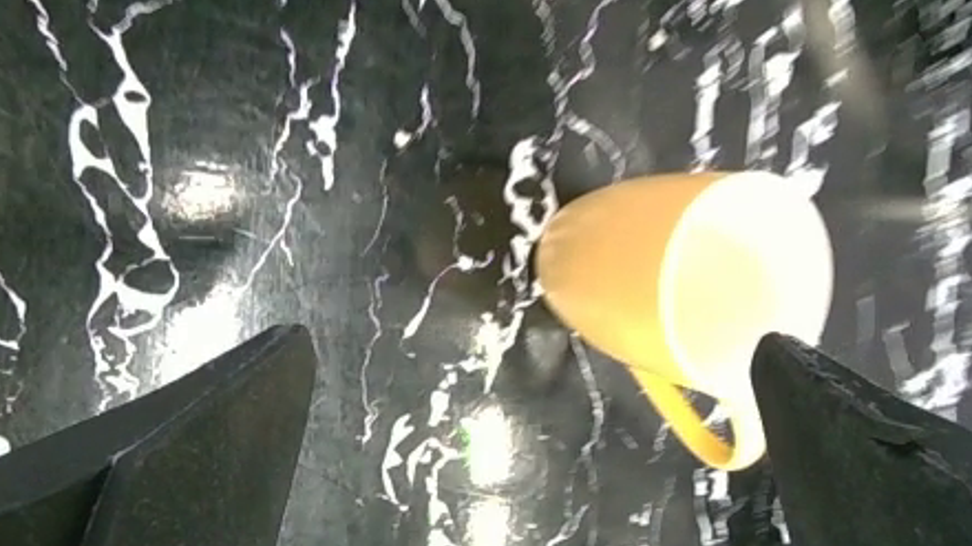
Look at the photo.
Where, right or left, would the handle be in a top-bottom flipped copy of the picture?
right
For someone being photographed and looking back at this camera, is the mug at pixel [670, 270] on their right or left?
left
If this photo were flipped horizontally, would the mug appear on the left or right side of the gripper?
left
